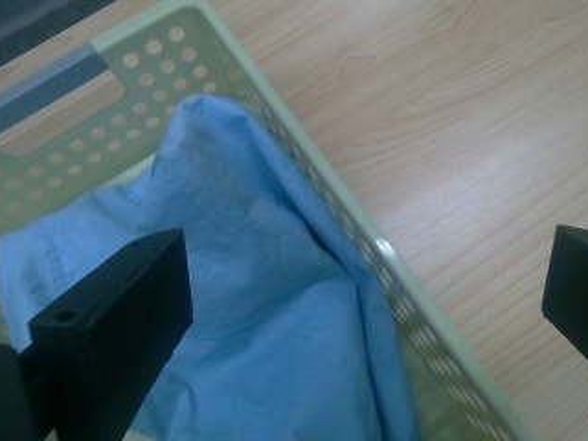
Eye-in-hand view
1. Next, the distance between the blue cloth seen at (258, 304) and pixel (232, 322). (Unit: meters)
About 0.014 m
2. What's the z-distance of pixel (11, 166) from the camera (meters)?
About 0.250 m
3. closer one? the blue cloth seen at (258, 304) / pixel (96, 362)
Pixel (96, 362)
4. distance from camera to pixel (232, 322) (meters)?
About 0.178 m
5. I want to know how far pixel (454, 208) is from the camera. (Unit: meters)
About 0.241 m
